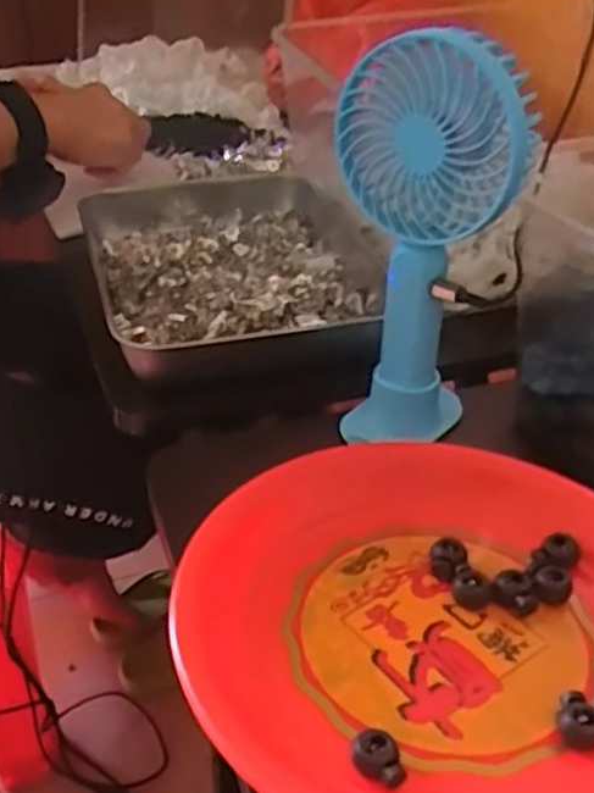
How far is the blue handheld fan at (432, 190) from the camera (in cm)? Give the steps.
Opposite edges: (429, 26), (442, 437)
Physical size ≈ 22.1 cm
Size in pixels = √((442 − 429)² + (437 − 26)²) = 411 px
Focal length ≈ 830 px
Depth = focal length × physical size ÷ size in pixels = 830 × 22.1 ÷ 411 = 44.6 cm
